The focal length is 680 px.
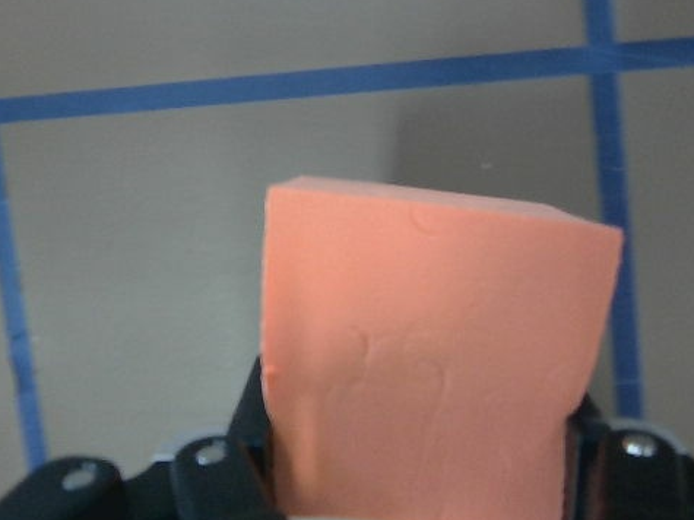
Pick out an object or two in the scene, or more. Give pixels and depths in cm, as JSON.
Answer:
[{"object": "block", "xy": [436, 373], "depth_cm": 13.9}]

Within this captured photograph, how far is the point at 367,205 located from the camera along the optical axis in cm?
13.3

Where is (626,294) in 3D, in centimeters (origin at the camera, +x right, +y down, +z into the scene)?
(10.6, 1.3, 25.8)

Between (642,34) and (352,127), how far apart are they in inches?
4.36

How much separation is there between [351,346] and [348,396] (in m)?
0.010

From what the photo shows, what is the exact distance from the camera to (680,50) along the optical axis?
0.239m

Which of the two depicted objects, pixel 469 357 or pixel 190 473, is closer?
pixel 190 473

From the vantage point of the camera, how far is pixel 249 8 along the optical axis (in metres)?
0.261

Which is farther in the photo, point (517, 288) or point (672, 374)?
point (672, 374)

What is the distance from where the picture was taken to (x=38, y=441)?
1.016ft

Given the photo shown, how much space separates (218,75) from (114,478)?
193 mm

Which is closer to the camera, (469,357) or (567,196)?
(469,357)

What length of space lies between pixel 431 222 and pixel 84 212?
0.661 feet

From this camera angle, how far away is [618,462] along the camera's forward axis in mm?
108

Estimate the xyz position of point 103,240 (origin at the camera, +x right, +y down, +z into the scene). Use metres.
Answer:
(-0.102, -0.008, 0.289)

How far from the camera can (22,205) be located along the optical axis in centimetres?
29.2

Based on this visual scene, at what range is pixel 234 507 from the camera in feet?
0.315

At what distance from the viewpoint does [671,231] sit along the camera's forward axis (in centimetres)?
25.1
